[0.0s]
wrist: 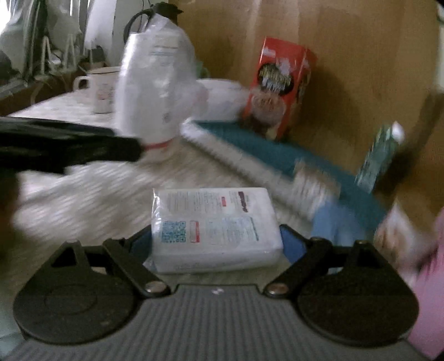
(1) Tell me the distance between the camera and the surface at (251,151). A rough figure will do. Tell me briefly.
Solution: Approximately 31 centimetres.
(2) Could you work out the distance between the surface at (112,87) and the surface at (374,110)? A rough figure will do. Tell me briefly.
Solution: Roughly 51 centimetres.
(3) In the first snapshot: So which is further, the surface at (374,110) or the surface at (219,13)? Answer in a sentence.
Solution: My answer is the surface at (219,13).
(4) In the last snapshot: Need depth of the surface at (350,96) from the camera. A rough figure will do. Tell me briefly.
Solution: Roughly 32 centimetres from the viewpoint.
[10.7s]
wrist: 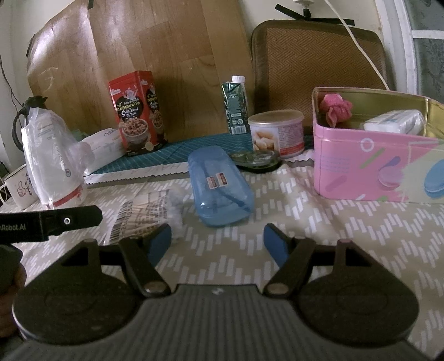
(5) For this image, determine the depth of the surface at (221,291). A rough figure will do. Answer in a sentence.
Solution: The surface at (221,291) sits about 6 centimetres away.
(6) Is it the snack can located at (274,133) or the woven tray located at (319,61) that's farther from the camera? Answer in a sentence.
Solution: The woven tray, it's more distant.
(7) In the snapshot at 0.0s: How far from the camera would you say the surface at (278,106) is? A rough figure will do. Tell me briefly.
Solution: Estimated at 33 centimetres.
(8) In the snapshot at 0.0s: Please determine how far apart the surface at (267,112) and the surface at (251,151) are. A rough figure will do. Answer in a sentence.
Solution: It comes to 9 centimetres.
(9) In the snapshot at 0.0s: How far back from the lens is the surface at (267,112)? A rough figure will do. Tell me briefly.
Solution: Maybe 35 centimetres.
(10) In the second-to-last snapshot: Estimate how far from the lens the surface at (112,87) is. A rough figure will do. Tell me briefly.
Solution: Roughly 33 centimetres from the viewpoint.
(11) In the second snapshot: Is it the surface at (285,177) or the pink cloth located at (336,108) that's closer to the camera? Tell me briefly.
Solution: Looks like the surface at (285,177).
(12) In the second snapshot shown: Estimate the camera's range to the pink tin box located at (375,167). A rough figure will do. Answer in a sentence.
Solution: The depth is 14 centimetres.
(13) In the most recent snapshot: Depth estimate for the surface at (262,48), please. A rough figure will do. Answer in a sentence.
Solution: It's about 40 centimetres away.
